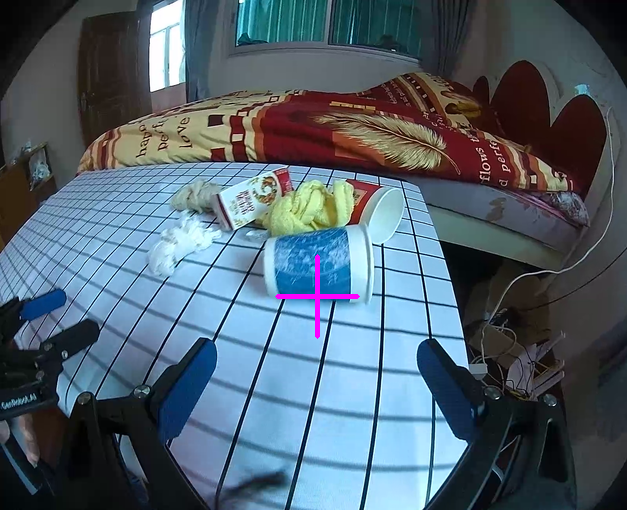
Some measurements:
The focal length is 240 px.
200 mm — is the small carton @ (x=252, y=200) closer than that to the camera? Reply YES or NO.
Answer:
NO
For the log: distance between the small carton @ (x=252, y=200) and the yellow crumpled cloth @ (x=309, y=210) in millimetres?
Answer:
83 mm or so.
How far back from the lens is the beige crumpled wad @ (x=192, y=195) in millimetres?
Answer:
Its depth is about 297 mm.
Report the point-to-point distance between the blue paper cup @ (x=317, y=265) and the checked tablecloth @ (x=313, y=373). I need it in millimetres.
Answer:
I get 82 mm.
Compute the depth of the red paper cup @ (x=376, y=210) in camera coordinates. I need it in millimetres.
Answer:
246 mm from the camera.
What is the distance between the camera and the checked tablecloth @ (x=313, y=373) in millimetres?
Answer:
Roughly 168 mm.
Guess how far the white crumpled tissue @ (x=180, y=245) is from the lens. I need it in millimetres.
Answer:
About 234 mm.
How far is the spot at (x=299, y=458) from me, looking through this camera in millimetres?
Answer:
Around 121 mm.
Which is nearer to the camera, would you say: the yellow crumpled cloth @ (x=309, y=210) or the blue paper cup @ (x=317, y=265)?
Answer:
The blue paper cup is the nearer one.
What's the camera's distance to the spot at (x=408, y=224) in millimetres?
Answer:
Somewhere near 320 mm.
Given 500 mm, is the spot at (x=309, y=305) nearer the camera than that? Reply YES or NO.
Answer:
YES
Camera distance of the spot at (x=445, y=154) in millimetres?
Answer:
That's 430 mm.
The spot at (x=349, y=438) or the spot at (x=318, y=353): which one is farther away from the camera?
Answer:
Farther: the spot at (x=318, y=353)
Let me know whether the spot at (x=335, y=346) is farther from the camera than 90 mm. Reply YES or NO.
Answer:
YES
